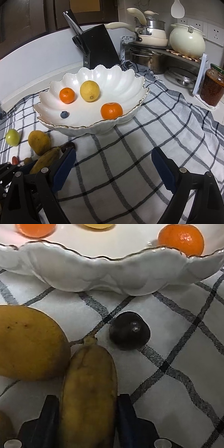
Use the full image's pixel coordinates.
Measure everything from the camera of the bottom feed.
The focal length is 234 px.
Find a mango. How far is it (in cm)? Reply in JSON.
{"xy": [15, 342], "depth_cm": 12.8}
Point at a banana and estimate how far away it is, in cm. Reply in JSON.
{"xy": [87, 418], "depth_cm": 10.0}
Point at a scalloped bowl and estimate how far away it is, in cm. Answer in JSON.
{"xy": [127, 273], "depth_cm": 13.4}
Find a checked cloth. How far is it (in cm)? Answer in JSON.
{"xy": [203, 388], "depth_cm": 14.5}
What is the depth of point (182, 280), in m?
0.164
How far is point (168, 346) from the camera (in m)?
0.166
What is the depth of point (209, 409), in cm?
13.6
